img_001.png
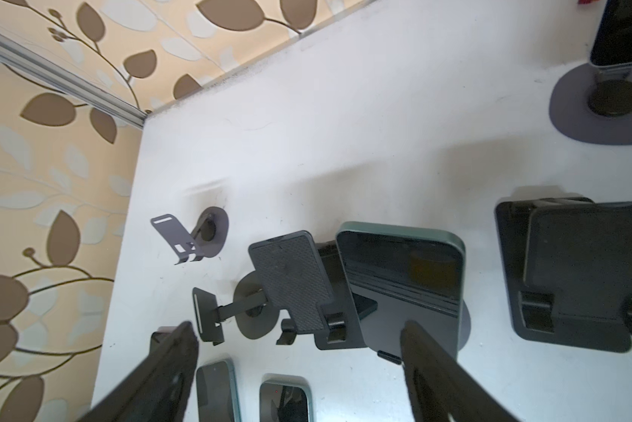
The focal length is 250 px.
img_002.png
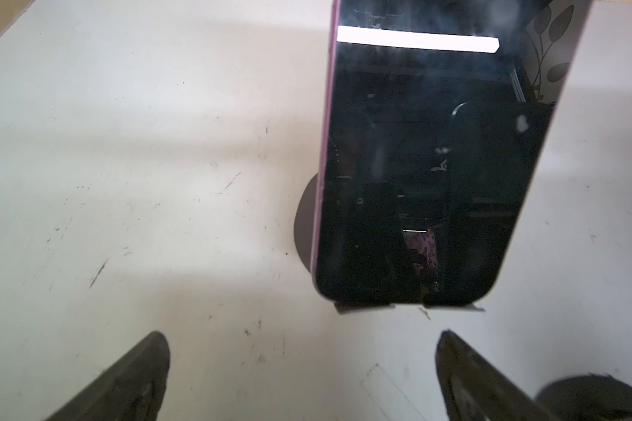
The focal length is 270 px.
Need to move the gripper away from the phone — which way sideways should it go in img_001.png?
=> Right
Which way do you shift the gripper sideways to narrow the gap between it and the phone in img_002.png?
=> Right
